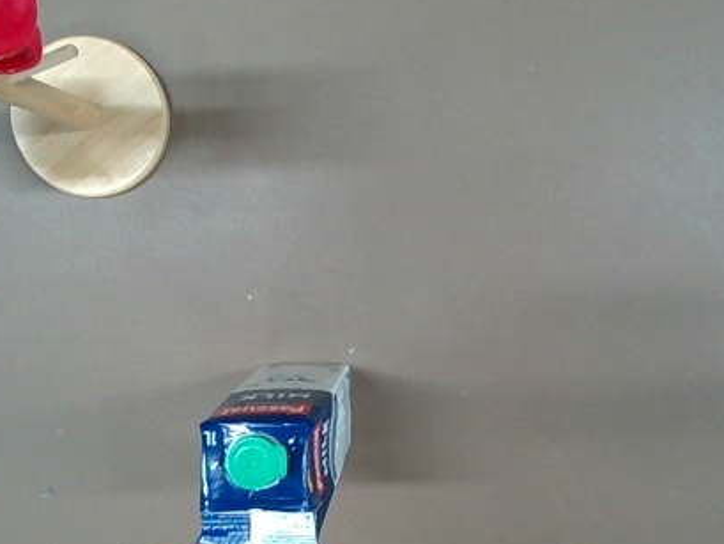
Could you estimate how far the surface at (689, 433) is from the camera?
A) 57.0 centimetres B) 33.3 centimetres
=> A) 57.0 centimetres
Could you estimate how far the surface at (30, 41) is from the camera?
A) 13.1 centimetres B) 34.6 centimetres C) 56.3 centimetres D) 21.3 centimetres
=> B) 34.6 centimetres
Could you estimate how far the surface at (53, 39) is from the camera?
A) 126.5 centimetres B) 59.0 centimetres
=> B) 59.0 centimetres
